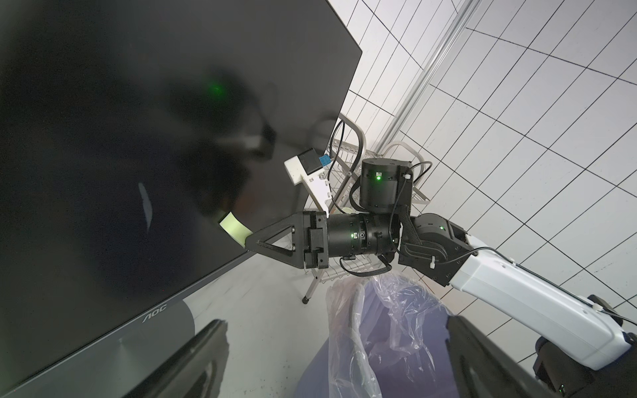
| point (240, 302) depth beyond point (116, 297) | 12 in |
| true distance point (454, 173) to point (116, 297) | 32 in |
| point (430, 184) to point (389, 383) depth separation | 13 in |
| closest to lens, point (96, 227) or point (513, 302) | point (96, 227) |
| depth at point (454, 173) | 28 in |
